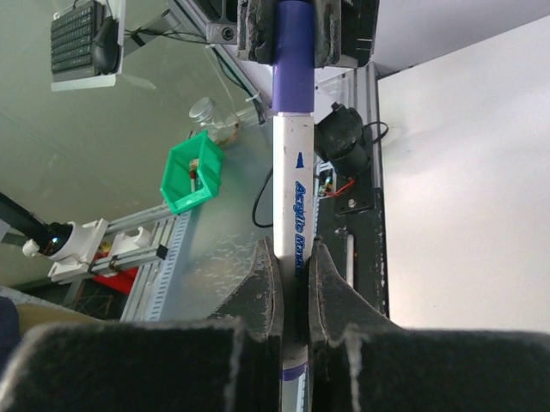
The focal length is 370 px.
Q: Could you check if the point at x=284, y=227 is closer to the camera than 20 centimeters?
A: yes
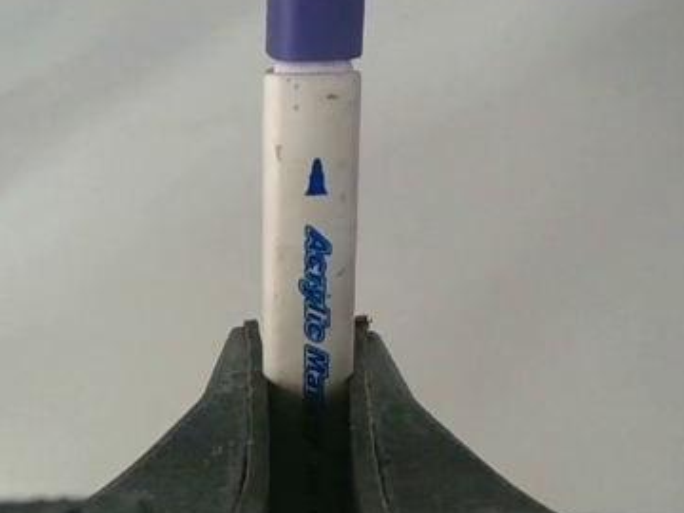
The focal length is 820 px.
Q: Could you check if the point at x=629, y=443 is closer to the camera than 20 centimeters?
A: no
